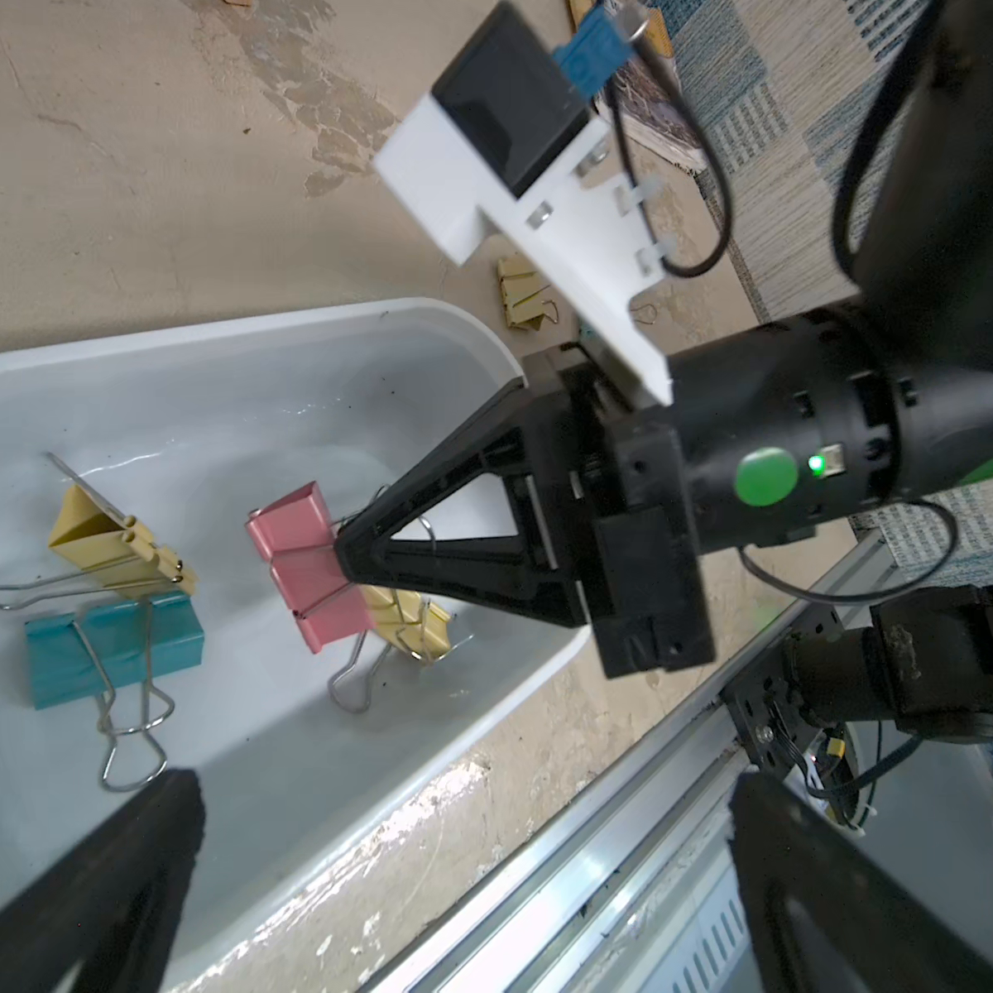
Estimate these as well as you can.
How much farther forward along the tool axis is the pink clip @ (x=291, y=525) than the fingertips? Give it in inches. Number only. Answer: 3.5
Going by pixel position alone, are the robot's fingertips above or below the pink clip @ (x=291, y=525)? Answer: below
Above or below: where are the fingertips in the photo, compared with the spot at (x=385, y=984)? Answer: above
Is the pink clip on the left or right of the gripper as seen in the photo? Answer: left
